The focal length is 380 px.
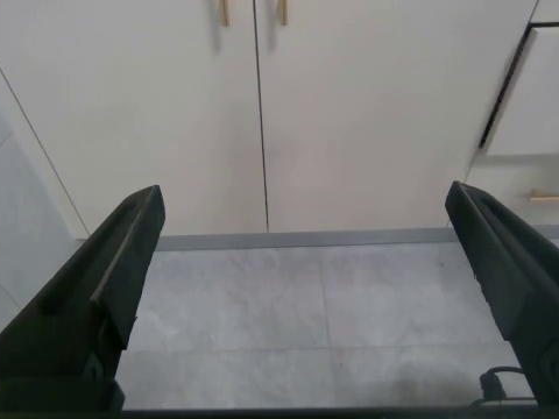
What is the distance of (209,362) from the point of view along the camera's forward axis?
0.779 meters

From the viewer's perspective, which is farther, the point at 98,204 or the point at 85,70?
the point at 98,204

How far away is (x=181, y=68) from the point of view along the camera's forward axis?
0.580 metres

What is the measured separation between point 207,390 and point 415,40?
0.719m

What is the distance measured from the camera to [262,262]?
949mm

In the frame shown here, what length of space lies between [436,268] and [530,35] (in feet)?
1.765

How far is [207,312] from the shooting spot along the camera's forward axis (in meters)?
0.859

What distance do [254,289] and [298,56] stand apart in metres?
0.537

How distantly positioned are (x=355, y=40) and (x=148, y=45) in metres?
0.303

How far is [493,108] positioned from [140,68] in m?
0.586

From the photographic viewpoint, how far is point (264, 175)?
0.743 metres

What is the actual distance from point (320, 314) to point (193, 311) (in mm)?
288

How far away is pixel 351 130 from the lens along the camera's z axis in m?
0.673

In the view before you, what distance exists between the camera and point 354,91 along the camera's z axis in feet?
2.024

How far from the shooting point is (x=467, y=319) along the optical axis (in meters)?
0.825

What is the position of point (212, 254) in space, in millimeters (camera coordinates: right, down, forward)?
(-172, 113, 967)

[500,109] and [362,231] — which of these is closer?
[500,109]

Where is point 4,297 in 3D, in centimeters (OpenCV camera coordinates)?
(-46.2, 14.8, 62.8)

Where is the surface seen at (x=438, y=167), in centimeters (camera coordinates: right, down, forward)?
(31.0, -8.4, 74.4)

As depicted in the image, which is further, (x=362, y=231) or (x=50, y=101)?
(x=362, y=231)

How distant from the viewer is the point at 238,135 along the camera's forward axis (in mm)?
672
